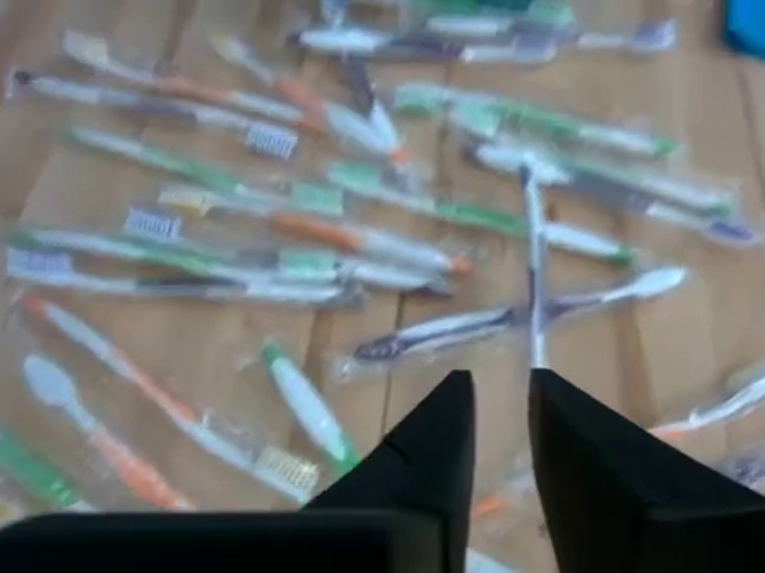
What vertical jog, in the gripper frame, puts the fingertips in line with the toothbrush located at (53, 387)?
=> 7.7 centimetres down
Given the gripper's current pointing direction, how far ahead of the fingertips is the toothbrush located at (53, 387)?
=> roughly 14.1 centimetres
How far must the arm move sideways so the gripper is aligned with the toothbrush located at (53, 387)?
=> 20.8 centimetres left
